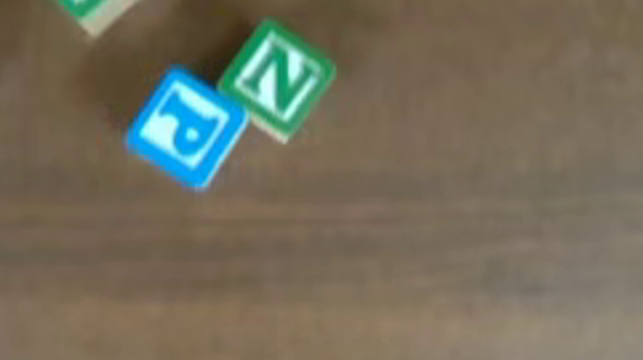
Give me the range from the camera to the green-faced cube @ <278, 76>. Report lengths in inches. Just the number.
11.6
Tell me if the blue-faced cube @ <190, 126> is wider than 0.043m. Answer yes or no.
No.
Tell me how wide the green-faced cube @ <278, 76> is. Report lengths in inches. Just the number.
1.2
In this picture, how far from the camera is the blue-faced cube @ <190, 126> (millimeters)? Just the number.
287
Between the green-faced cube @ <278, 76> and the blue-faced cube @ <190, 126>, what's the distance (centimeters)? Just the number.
3.4
